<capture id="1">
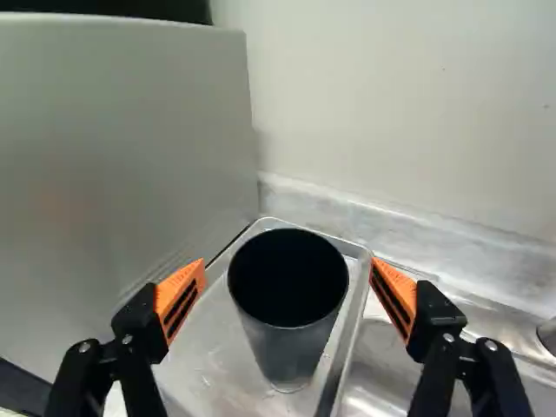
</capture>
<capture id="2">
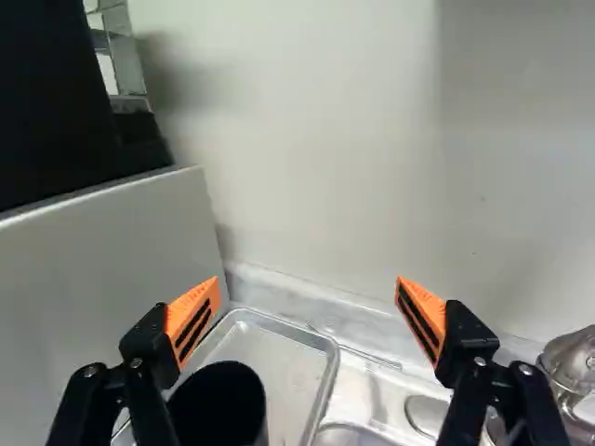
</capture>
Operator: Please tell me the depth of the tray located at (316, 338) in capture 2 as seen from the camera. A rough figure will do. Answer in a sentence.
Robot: From the lens, the tray located at (316, 338) in capture 2 is about 0.41 m away.
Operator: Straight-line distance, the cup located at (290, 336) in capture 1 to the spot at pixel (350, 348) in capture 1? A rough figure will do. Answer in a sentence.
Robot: From the cup located at (290, 336) in capture 1 to the spot at pixel (350, 348) in capture 1 it is 0.16 m.
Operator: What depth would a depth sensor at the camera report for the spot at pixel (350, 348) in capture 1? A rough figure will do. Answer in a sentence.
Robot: The camera sees the spot at pixel (350, 348) in capture 1 at a depth of 0.24 m.
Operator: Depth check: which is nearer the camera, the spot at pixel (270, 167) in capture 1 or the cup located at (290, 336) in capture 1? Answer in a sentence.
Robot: Looking at the spot at pixel (270, 167) in capture 1 and the cup located at (290, 336) in capture 1, the camera sits closer to the cup located at (290, 336) in capture 1.
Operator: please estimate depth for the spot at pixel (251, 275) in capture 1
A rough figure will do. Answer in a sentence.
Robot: From the lens, the spot at pixel (251, 275) in capture 1 is about 0.19 m away.
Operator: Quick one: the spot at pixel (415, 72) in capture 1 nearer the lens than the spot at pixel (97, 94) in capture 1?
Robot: nope
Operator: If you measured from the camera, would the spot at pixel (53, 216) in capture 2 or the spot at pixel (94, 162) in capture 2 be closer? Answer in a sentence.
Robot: Of the two, the spot at pixel (53, 216) in capture 2 and the spot at pixel (94, 162) in capture 2, the one nearest the camera is the spot at pixel (53, 216) in capture 2.
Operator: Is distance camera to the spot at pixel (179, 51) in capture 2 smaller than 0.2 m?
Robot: nope
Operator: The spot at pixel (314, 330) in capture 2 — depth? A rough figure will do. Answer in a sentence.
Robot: The estimated depth of the spot at pixel (314, 330) in capture 2 from the camera is 0.44 m.
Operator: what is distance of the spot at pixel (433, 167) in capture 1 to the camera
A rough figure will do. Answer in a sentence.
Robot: Along the camera's viewing axis, the spot at pixel (433, 167) in capture 1 is 0.31 m out.
